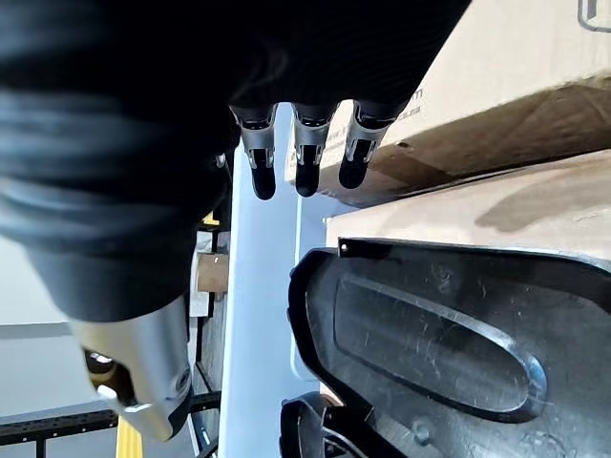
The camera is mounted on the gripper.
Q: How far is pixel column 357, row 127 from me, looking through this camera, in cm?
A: The depth is 12.5 cm.
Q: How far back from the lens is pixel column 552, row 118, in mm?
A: It's roughly 158 mm from the lens.
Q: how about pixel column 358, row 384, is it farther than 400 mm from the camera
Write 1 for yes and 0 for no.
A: 0
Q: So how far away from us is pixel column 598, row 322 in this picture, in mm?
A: It's roughly 140 mm from the lens.
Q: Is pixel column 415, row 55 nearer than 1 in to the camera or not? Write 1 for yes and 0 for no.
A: 0
